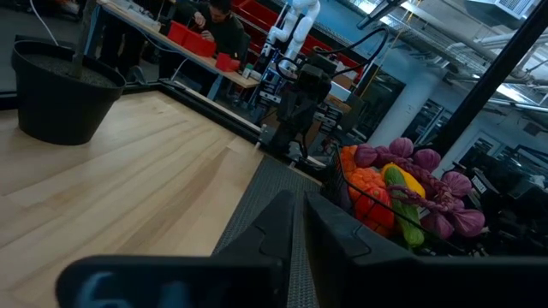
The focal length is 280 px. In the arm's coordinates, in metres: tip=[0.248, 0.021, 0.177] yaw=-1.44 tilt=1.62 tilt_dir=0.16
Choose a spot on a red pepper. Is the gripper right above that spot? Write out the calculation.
Red pepper: pixel (373, 214)
Spot straight below the gripper: below the image
Gap right in the image: about 0.228 m
Gap up in the image: about 0.331 m
Image right, in the arm's axes = (cos(yaw), sin(yaw)) = (cos(-1.44), sin(-1.44)) = (0.130, -0.991)
Image up, in the arm's axes = (-sin(yaw), cos(yaw)) = (0.991, 0.130)
Move = gap right * image right + gap up * image up = 0.228 * (0.130, -0.991) + 0.331 * (0.991, 0.130) = (0.358, -0.183) m
Goal = tip + move = (0.248, 0.021) + (0.358, -0.183) = (0.606, -0.162) m
Length of the move = sqrt(0.358^2 + (-0.183)^2) = 0.402 m
Lined up (within 0.02 m)? 0.402 >= 0.02, so no
